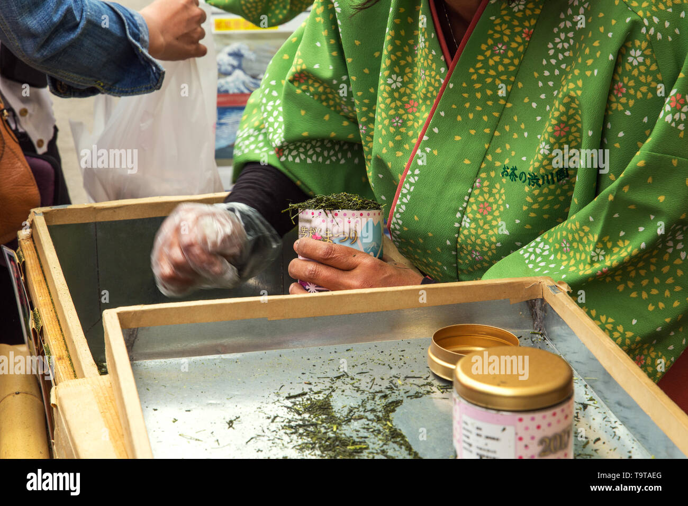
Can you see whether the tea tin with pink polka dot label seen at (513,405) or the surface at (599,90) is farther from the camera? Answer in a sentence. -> I'd go with the surface at (599,90).
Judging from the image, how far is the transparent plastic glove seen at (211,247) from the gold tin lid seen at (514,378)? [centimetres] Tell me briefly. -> Looks like 41.6 cm.
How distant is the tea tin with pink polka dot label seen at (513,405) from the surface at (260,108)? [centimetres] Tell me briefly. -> 71.4 cm or so.
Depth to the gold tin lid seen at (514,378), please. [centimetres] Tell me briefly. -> 63.1 cm.
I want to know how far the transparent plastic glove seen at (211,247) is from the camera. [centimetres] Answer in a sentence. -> That's 95.9 cm.
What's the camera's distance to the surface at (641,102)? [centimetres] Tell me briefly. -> 89.8 cm or so.
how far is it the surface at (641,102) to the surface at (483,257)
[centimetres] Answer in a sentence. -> They're about 23.0 cm apart.
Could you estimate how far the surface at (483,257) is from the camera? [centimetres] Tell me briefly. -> Roughly 102.5 cm.
